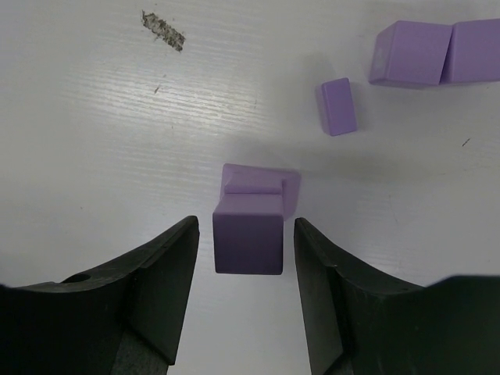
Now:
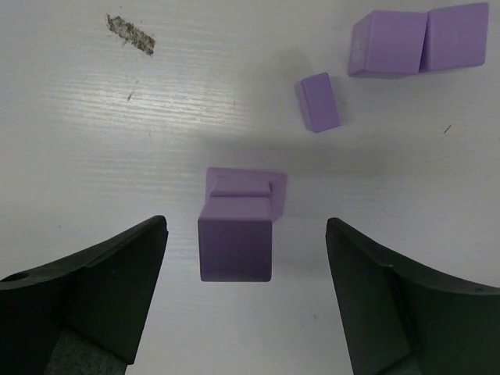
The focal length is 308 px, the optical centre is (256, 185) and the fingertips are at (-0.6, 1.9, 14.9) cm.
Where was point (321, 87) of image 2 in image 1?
[341, 92]
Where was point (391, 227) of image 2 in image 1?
[400, 235]
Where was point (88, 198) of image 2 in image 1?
[110, 184]
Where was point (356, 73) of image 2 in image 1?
[377, 80]
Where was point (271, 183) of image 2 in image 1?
[284, 182]
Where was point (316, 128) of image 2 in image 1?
[332, 131]
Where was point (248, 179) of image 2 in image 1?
[262, 176]
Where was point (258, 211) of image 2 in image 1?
[271, 207]
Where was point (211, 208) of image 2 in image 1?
[226, 203]
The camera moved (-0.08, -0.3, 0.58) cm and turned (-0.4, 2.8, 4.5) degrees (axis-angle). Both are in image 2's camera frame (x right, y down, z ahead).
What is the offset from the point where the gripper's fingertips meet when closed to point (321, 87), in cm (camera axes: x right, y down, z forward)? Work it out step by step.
In image 1: (341, 92)
Lens distortion: small
Corrected for the turn = (341, 92) rotated by (0.4, -2.8, -4.5) degrees = (318, 85)
Parallax in x = 318 − 321 = -3 px, too small to triangulate
Estimated depth ≈ 16.2 cm
Right of the camera = (x − centre x) × depth / focal length = (321 − 256) × 16.2 / 308 = 3.4 cm
Down from the camera = (y − centre y) × depth / focal length = (87 − 185) × 16.2 / 308 = -5.2 cm
Offset = (right, down, depth) − fingertips = (3.4, -5.2, 16.2) − (-0.6, 1.9, 14.9) = (4.0, -7.1, 1.3) cm
Is that point where the fingertips would close? no
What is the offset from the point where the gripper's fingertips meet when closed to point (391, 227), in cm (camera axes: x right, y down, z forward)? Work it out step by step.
In image 1: (400, 235)
Lens distortion: small
Corrected for the turn = (400, 235) rotated by (0.4, -2.8, -4.5) degrees = (385, 221)
Parallax in x = 385 − 391 = -6 px, too small to triangulate
Estimated depth ≈ 21.3 cm
Right of the camera = (x − centre x) × depth / focal length = (391 − 256) × 21.3 / 308 = 9.3 cm
Down from the camera = (y − centre y) × depth / focal length = (227 − 185) × 21.3 / 308 = 2.9 cm
Offset = (right, down, depth) − fingertips = (9.3, 2.9, 21.3) − (-0.6, 1.9, 14.9) = (9.9, 1.0, 6.4) cm
Is that point where the fingertips would close? no
